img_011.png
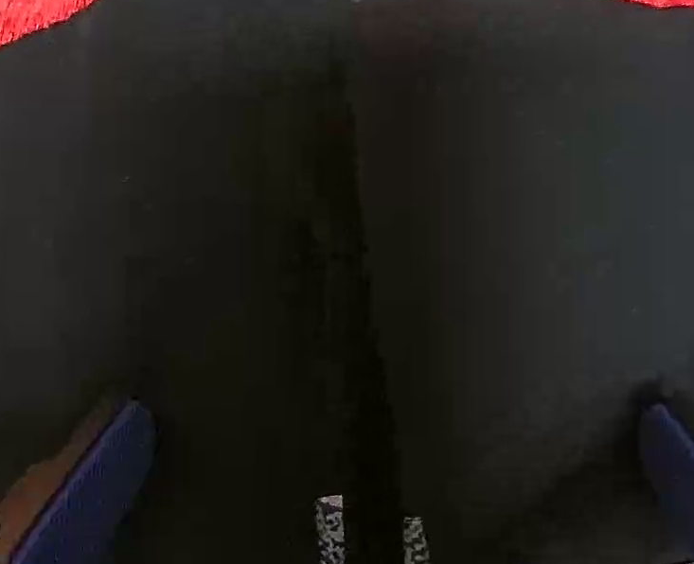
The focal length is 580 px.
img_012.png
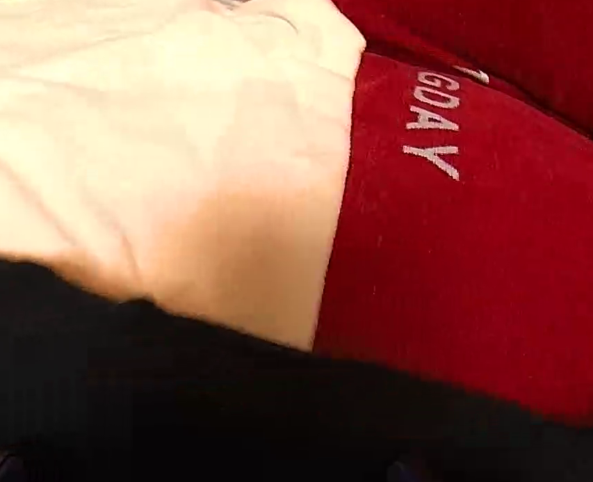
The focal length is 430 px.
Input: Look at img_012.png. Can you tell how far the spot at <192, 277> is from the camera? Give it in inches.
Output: 7 inches
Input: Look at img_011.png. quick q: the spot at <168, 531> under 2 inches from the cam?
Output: nope
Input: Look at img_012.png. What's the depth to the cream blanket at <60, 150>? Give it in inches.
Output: 8 inches
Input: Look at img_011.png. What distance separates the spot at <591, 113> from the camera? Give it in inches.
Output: 5 inches
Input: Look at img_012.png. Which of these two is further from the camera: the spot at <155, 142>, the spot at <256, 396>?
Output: the spot at <155, 142>
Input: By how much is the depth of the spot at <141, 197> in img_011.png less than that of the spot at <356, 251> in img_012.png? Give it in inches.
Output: 3 inches
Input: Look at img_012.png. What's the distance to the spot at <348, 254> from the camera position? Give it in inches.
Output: 7 inches
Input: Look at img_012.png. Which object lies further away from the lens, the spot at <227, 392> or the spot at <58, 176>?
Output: the spot at <58, 176>
